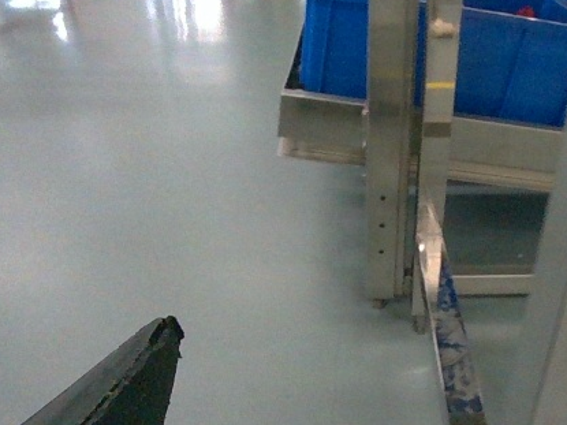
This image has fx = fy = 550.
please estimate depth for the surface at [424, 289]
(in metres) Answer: 0.699 metres
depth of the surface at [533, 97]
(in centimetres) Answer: 82.9 centimetres
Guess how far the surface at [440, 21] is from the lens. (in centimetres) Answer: 63.0 centimetres
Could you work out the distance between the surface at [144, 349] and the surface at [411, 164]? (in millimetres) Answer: 759 millimetres
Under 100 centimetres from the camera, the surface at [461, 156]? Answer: yes
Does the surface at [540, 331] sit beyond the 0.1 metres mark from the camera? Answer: yes
